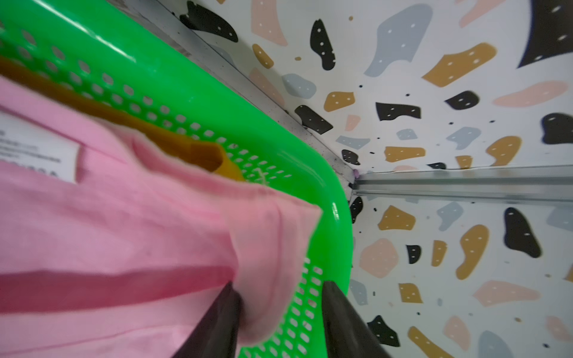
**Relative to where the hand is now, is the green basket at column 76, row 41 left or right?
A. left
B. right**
A

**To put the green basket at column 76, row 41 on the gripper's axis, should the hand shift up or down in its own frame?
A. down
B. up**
B

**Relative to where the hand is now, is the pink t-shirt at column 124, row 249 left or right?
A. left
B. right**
A

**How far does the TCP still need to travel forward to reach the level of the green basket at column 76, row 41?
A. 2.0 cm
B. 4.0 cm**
A

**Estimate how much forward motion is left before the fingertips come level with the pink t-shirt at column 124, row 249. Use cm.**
0.7 cm

